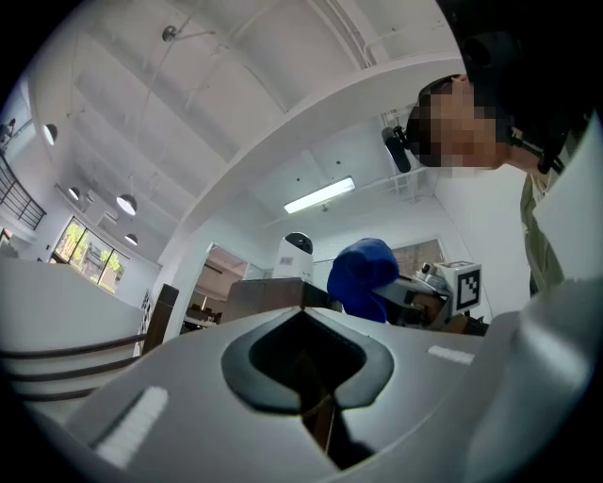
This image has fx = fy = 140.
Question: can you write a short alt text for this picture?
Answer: a fisheye view from a gripper in a bright white room with a high ceiling and a person off to the right.

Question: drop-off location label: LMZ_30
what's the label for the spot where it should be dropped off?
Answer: the drop-off label is LMZ_30.

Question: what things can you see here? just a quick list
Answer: gripper, blue item, white device, black and white square marker, person, hanging lamps, windows, railing

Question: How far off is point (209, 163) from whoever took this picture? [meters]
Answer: 2.02 meters

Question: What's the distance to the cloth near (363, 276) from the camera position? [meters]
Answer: 0.16 meters

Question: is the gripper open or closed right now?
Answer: looks closed at the tips

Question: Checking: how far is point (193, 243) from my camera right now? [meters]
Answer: 2.60 meters

